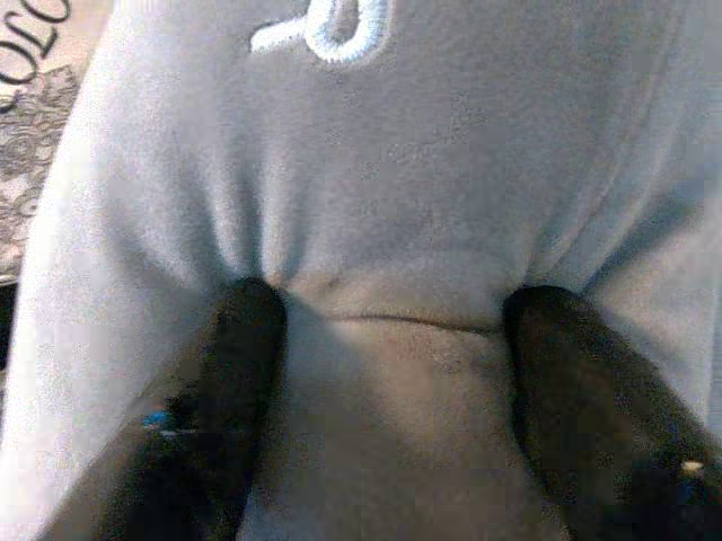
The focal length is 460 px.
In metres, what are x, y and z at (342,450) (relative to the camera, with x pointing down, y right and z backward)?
(0.031, -0.003, -0.079)

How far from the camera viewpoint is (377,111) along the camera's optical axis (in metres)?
0.07

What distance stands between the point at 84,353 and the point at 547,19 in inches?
4.30

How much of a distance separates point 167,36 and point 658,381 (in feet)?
0.31

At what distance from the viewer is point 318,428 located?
8.1 cm

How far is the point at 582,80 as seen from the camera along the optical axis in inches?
2.78

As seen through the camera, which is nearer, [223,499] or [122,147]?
[223,499]

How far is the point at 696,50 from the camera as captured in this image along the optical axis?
7.0 centimetres

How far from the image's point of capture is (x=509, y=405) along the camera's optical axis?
3.28 inches

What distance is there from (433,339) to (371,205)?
0.03 meters

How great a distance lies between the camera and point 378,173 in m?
0.08

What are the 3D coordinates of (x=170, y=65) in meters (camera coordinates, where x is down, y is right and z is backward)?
(-0.035, -0.033, -0.079)

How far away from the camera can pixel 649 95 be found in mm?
72

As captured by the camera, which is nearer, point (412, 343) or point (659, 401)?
point (659, 401)

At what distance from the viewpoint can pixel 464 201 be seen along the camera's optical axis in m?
0.08

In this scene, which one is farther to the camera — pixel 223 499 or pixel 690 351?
pixel 690 351

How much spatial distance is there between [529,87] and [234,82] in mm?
48

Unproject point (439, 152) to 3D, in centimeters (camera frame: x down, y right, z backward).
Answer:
(-1.9, 1.3, -7.4)

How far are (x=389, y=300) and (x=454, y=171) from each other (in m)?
0.03

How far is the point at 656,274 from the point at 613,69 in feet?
0.14

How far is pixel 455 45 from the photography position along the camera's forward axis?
0.07 m
